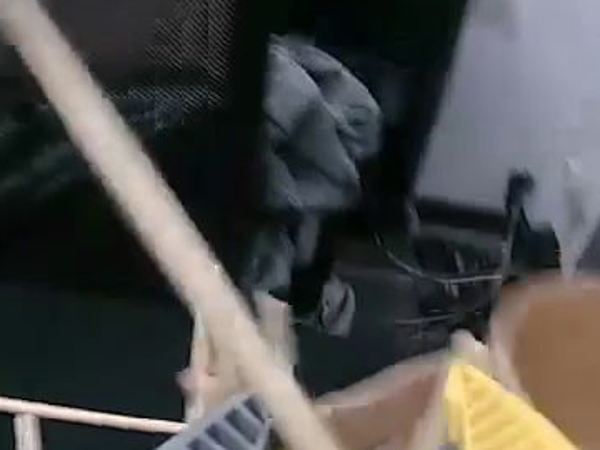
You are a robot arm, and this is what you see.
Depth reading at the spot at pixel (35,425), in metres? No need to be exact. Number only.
0.4

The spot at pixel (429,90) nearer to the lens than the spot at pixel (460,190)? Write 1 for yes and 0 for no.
1

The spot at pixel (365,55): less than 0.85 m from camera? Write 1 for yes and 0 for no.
0

